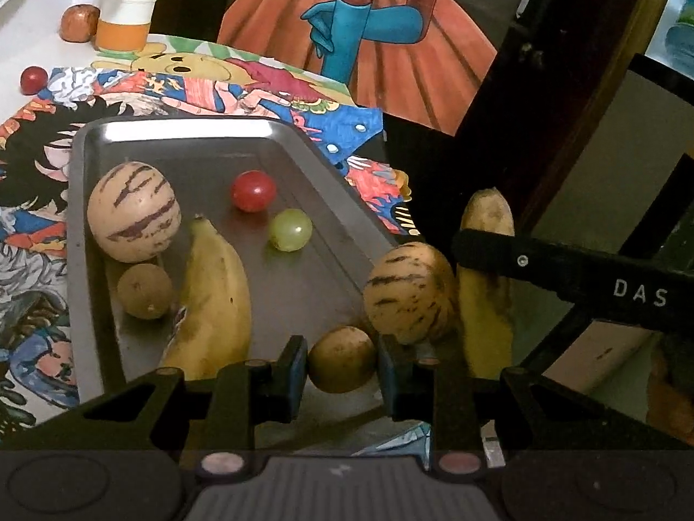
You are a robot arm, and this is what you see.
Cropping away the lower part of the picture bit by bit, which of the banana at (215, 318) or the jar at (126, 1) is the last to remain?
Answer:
The jar
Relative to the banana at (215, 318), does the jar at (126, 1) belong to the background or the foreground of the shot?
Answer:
The background
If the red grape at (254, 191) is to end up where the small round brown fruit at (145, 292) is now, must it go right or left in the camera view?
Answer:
Left
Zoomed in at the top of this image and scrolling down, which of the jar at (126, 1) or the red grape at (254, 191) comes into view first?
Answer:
The jar
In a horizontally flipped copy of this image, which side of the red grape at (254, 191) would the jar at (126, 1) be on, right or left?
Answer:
Right
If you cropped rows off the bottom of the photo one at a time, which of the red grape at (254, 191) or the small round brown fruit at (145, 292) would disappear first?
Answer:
The small round brown fruit
